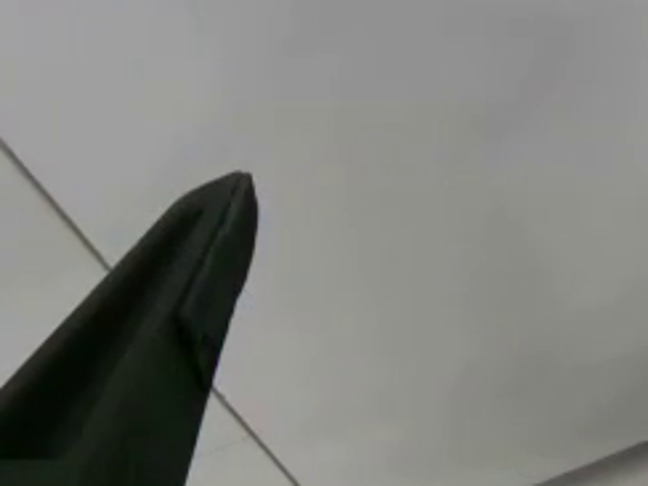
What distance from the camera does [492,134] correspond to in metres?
0.268

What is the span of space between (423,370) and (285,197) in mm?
146

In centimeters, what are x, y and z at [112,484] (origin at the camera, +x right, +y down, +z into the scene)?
(-2.0, 2.3, 9.0)

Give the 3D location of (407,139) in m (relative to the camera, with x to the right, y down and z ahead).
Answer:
(0.025, -0.031, 0.261)

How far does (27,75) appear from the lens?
0.715ft

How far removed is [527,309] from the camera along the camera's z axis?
36.5 cm

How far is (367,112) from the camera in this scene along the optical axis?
249mm

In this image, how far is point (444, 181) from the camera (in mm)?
281

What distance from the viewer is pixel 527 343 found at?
1.283 feet

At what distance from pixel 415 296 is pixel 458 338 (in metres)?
0.046

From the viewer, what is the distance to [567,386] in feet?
1.461

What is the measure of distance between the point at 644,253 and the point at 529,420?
152 mm

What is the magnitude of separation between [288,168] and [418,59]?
0.169 ft

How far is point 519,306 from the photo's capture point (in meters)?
0.361

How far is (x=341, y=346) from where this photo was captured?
352 millimetres

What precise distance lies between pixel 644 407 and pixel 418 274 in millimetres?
268

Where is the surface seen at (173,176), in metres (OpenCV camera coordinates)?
(-0.039, -0.018, 0.254)
